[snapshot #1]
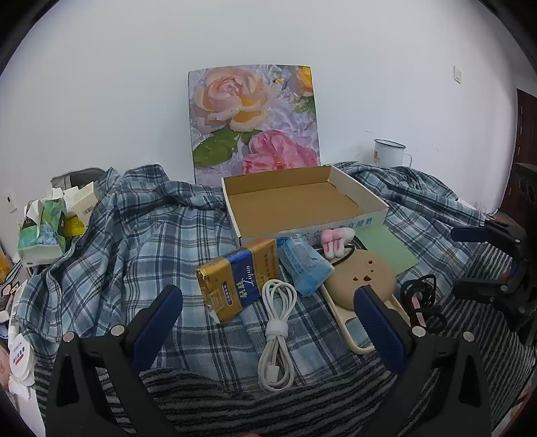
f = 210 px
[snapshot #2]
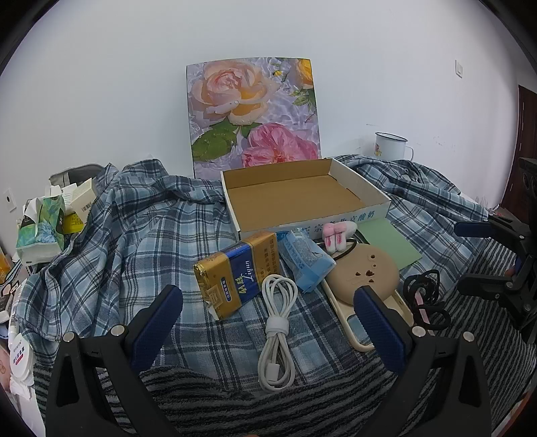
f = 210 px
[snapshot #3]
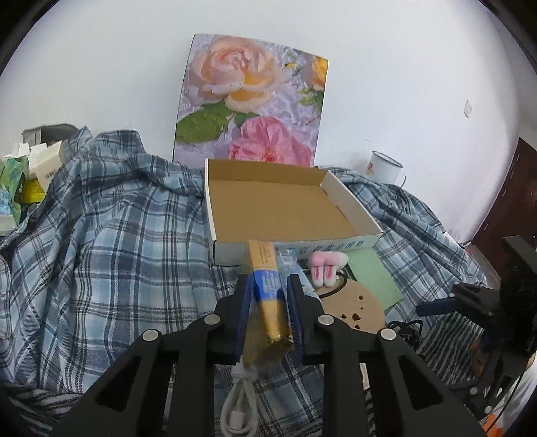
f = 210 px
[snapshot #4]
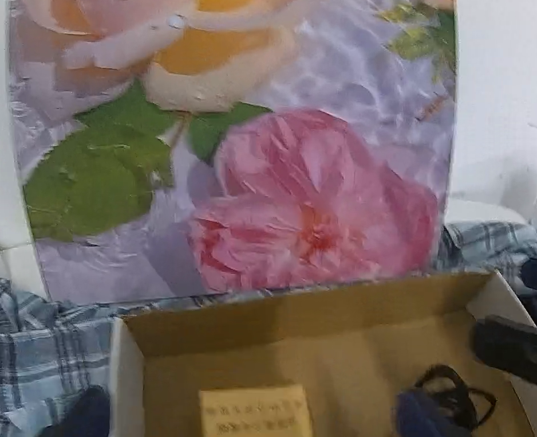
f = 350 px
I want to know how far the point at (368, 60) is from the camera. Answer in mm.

approximately 201 mm

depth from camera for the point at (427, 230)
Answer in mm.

approximately 246 mm

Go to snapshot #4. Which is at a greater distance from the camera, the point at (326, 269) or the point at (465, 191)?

the point at (465, 191)

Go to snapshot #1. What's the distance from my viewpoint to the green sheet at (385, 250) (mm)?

approximately 252 mm

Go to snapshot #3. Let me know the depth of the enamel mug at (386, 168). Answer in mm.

approximately 484 mm

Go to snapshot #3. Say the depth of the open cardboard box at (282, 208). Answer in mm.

approximately 318 mm

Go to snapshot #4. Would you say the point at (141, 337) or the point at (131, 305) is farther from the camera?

the point at (131, 305)

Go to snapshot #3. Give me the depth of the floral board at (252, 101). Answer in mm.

approximately 347 mm

